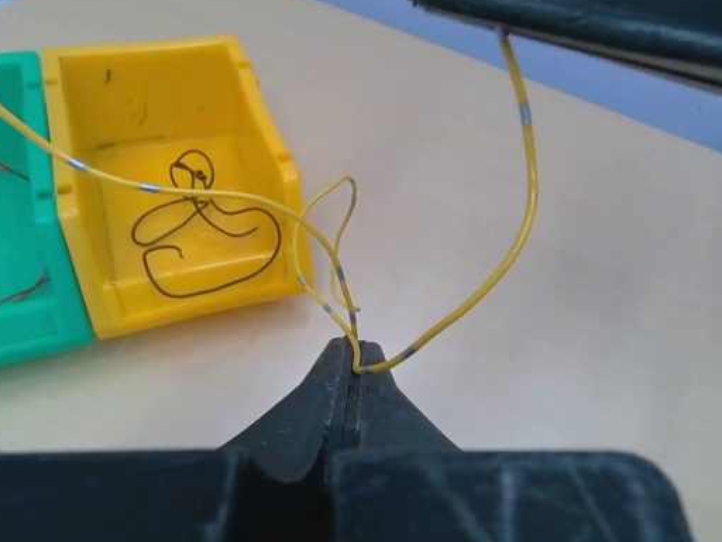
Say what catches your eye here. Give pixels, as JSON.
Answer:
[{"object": "thin yellow cable", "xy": [533, 185]}, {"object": "dark curled wire", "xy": [198, 235]}]

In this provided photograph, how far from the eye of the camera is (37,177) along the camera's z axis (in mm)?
282

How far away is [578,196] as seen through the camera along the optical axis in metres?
0.437

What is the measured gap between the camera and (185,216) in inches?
14.62

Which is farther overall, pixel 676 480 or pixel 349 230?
pixel 349 230

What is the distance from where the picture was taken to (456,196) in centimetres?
42.0

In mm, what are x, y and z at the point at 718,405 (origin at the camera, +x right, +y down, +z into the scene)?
(227, 86, 338)

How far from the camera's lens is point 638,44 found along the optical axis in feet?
0.243

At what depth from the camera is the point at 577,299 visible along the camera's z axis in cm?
37.5

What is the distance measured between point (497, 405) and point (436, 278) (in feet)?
0.311

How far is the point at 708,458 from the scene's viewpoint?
12.42 inches

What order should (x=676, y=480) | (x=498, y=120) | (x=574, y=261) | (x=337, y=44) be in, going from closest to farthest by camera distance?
(x=676, y=480) → (x=574, y=261) → (x=498, y=120) → (x=337, y=44)

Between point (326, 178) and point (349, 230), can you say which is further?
point (326, 178)

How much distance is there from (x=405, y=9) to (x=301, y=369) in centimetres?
40.2

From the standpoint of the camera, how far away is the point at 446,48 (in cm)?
53.9

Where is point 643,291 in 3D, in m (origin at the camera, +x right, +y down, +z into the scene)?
(0.202, 0.015, 0.386)

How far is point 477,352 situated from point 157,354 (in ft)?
0.624

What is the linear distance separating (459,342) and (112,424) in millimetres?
203
